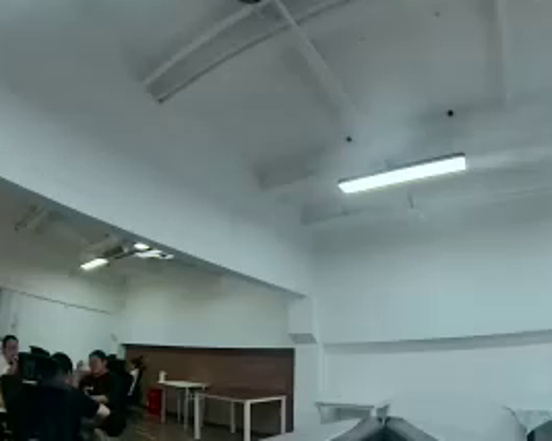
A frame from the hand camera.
What is the true 3D distance from the spot at (207, 326) to the spot at (158, 253)? About 172 centimeters
From the camera's point of view, is the spot at (242, 292) or the spot at (356, 19) farther away? The spot at (242, 292)
Between the spot at (158, 253) and the spot at (170, 218), what's closest to the camera? The spot at (170, 218)
Quick one: depth of the spot at (304, 421)? About 417 centimeters
Give me the depth of the spot at (333, 371). About 427 centimeters
Not the pixel distance, the real one: how far is the spot at (304, 421) from the spot at (242, 292)? About 258 centimeters
camera to the spot at (207, 326) distance pls About 620 centimeters
